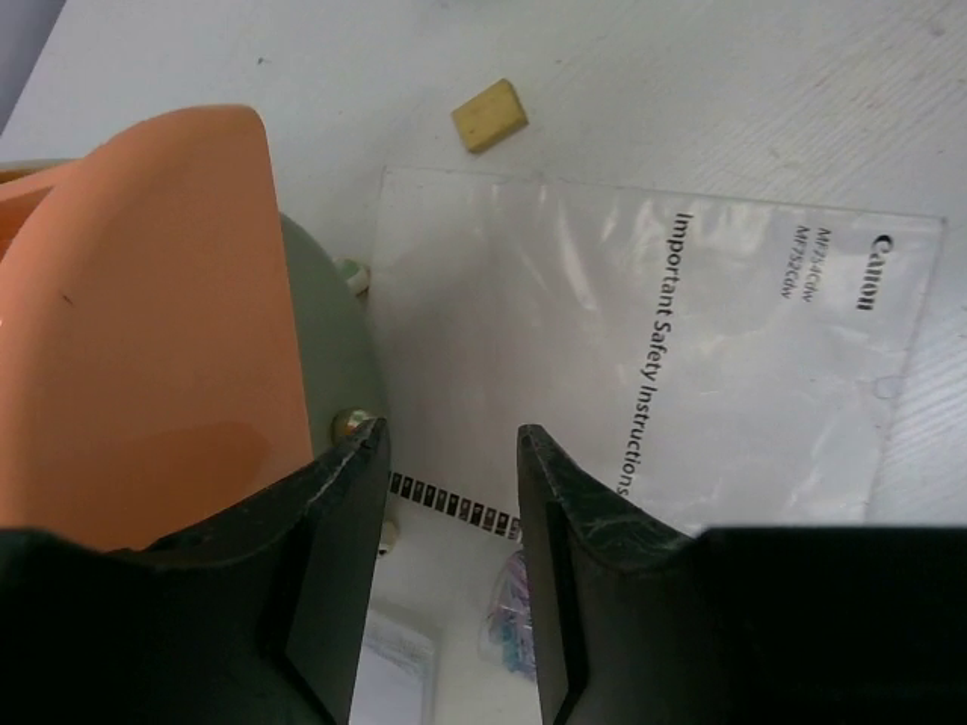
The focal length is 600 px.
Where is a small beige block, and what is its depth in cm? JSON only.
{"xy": [491, 114], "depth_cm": 28.8}
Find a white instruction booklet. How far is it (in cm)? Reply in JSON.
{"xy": [710, 348], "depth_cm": 26.5}
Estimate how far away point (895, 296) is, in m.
0.23
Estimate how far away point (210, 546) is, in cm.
7.1
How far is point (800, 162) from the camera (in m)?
0.24
